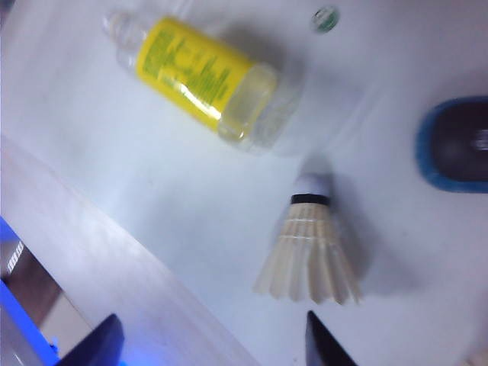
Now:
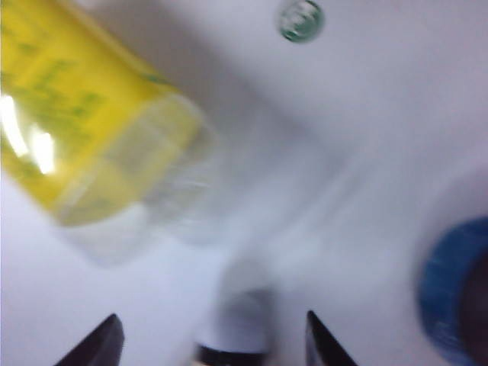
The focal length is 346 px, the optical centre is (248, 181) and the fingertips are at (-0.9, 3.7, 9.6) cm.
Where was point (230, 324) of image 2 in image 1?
[309, 181]
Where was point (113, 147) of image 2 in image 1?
[237, 91]
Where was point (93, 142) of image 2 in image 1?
[228, 89]
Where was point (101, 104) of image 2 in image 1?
[229, 72]
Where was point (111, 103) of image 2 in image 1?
[233, 70]
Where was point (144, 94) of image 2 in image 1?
[247, 65]
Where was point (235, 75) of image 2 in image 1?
[293, 57]
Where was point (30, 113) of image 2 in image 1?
[200, 85]
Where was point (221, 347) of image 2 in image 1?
[305, 192]
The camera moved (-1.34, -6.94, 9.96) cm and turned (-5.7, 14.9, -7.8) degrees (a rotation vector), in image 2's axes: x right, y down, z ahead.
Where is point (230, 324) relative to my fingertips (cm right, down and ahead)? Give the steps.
In image 1: (309, 181)
Lens distortion: small
With the camera's turn undone = (309, 181) rotated by (5.7, -14.9, 7.8) degrees = (220, 149)
Disparity in y = 149 - 324 = -175 px
Pixels from centre = 149 - 181 = -32 px
Depth = (focal length * move down - pixels from centre * move ahead) / disparity = (346 * (-6.94) - (-32) * 9.96) / (-175) = (-2401.24 - (-318.72)) / (-175) = -2082.52 / (-175) = 11.9 cm
Right of the camera = (x - centre x) * depth / focal length = (230 - 248) * 11.9 / 346 = -0.6 cm
Down from the camera = (y - centre y) * depth / focal length = (324 - 181) * 11.9 / 346 = 4.9 cm
From the fingertips = (right, down, depth) - fingertips = (-0.6, 4.9, 11.9) - (-0.9, 3.7, 9.6) = (0.3, 1.2, 2.3) cm
Between the fingers? no
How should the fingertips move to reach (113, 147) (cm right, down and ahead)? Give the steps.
In image 1: (237, 91)
Lens distortion: small
With the camera's turn undone = (237, 91) rotated by (5.7, -14.9, 7.8) degrees = (158, 42)
Disparity in y = 42 - 147 = -105 px
Pixels from centre = 42 - 181 = -139 px
Depth = (focal length * move down - pixels from centre * move ahead) / disparity = (346 * (-6.94) - (-139) * 9.96) / (-105) = (-2401.24 - (-1384.44)) / (-105) = -1016.8 / (-105) = 9.7 cm
Right of the camera = (x - centre x) * depth / focal length = (113 - 248) * 9.7 / 346 = -3.8 cm
Down from the camera = (y - centre y) * depth / focal length = (147 - 181) * 9.7 / 346 = -1.0 cm
From the fingertips = (right, down, depth) - fingertips = (-3.8, -1.0, 9.7) - (-0.9, 3.7, 9.6) = (-2.9, -4.7, 0.1) cm
Between the fingers? no
